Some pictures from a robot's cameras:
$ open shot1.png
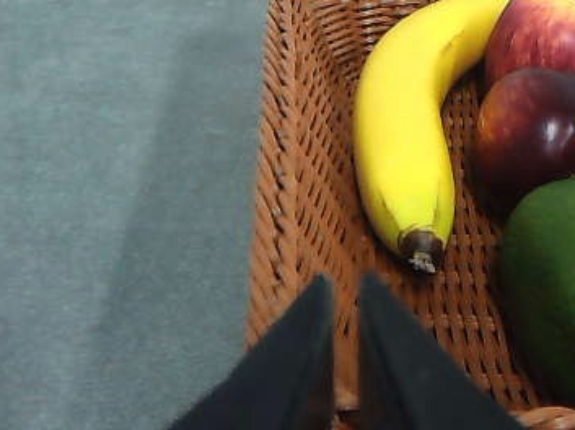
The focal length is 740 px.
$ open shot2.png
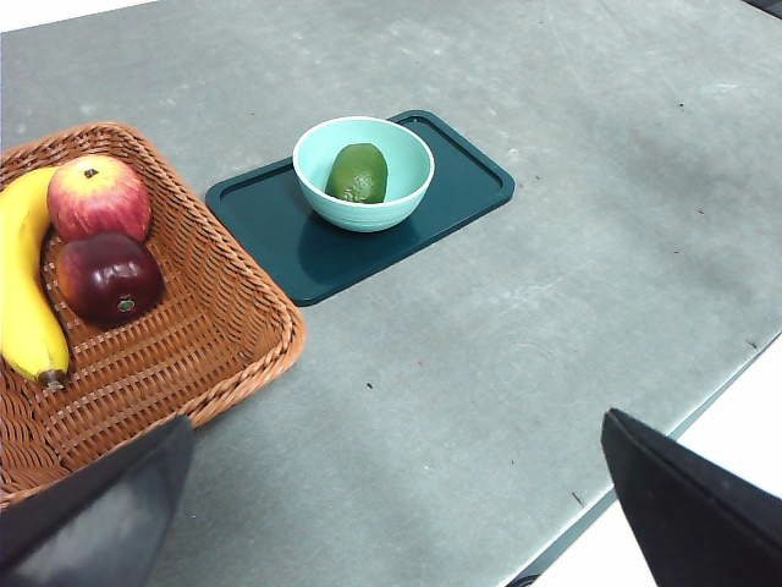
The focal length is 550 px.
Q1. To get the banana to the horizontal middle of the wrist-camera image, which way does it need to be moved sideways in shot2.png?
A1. right

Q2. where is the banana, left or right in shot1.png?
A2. right

